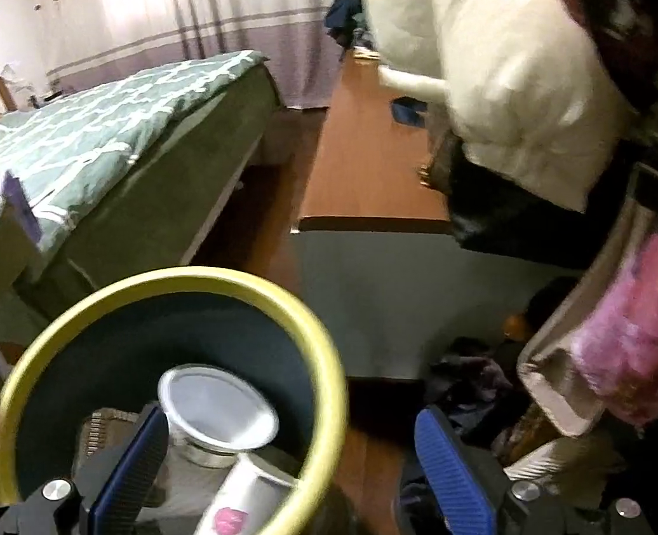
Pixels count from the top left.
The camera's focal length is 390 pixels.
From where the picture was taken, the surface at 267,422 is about 11.5 in away.
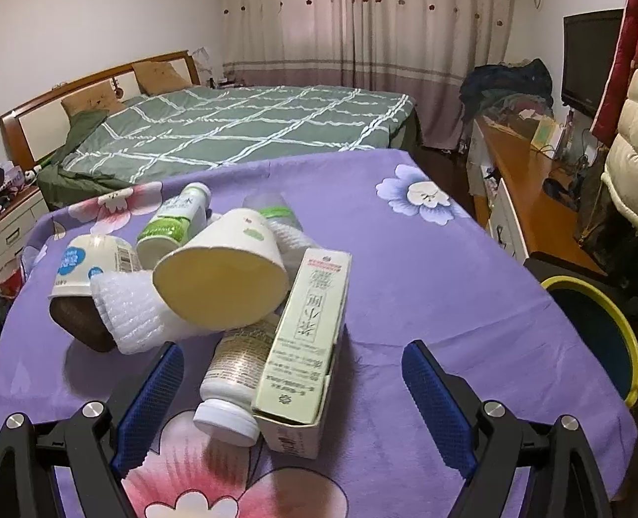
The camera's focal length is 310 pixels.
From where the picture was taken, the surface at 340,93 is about 74.5 in away.
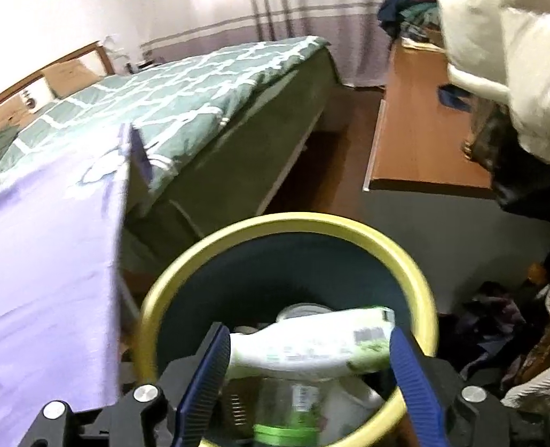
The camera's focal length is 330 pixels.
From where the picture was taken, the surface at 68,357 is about 6.9 in away.
